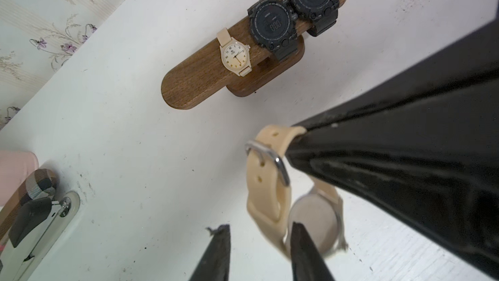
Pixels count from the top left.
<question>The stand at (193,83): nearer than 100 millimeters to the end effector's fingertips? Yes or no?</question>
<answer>No.</answer>
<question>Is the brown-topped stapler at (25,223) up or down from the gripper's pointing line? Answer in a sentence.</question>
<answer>To aim directly at the brown-topped stapler at (25,223), the end effector must shift, in its own frame, down.</answer>
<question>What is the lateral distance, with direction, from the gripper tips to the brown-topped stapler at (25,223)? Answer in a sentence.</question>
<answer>The left-right offset of the brown-topped stapler at (25,223) with respect to the end effector is 33.4 centimeters to the left.</answer>
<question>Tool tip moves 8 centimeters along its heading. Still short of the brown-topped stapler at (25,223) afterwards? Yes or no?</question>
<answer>Yes.</answer>
